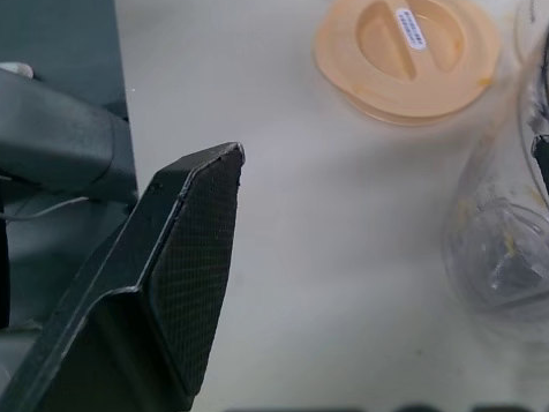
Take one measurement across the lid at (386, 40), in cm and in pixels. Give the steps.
Actual span ≈ 12.3 cm
Opposite edges: (329, 12), (484, 89)
Apparent span = √((484 − 329)² + (89 − 12)²) = 173 px
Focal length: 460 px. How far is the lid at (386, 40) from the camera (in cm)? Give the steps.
Depth = focal length × actual span ÷ apparent span = 460 × 12.3 ÷ 173 = 32.7 cm
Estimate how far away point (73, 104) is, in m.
0.45
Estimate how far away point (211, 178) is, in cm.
8.2
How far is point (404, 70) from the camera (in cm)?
32.4
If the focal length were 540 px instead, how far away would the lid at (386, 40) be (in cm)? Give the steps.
Depth = focal length × actual span ÷ apparent span = 540 × 12.3 ÷ 173 = 38.4 cm
